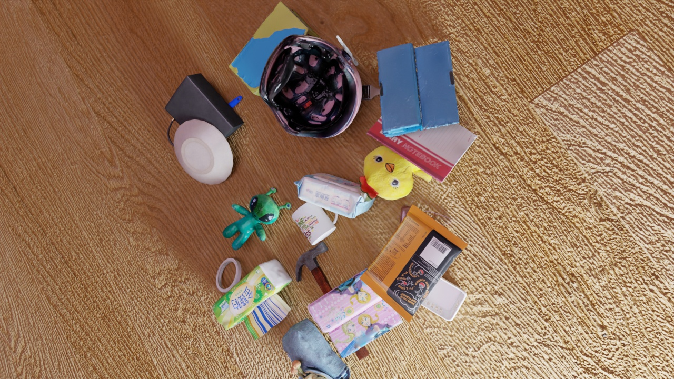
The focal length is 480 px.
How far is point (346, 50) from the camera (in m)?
1.124
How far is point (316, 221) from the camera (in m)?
1.183
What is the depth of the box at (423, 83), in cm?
111.5
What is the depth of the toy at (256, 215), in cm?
127.8
